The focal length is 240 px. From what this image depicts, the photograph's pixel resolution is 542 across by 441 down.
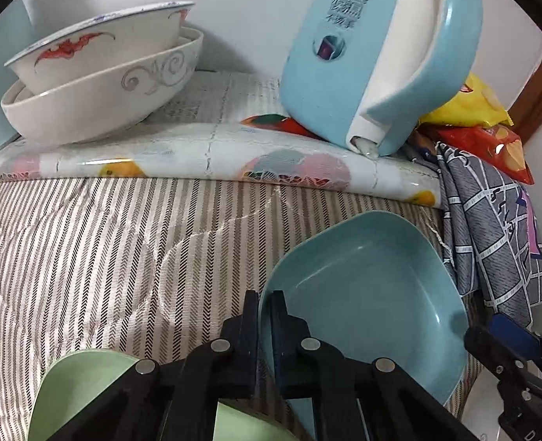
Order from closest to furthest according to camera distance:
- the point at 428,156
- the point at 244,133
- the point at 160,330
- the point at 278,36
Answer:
the point at 160,330, the point at 244,133, the point at 428,156, the point at 278,36

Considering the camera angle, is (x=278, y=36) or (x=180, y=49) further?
(x=278, y=36)

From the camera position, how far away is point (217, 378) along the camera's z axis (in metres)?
0.063

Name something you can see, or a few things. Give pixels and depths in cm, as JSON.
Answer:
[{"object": "patterned mat", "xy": [203, 156], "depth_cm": 14.9}, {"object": "blue kettle", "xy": [376, 54], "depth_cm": 12.9}, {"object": "green plate", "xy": [82, 391], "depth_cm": 7.5}, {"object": "blue plate", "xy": [368, 297], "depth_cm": 14.1}]

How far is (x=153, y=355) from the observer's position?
0.343ft

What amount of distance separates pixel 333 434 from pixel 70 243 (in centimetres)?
17.7

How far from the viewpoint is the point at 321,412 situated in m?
0.046

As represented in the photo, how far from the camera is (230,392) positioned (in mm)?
61

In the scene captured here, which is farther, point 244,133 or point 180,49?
point 244,133

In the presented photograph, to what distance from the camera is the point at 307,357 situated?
0.070 m

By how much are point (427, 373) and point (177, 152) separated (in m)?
0.233

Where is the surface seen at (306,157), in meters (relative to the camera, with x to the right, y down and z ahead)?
(0.025, -0.043, 0.161)

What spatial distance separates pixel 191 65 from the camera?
15.5 centimetres

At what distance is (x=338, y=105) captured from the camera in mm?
173

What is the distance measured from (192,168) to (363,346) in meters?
0.158

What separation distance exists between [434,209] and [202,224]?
22.2 centimetres

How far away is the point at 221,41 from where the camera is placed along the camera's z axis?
236 millimetres

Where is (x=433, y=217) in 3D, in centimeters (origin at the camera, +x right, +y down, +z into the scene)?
(16.5, -0.6, 20.4)
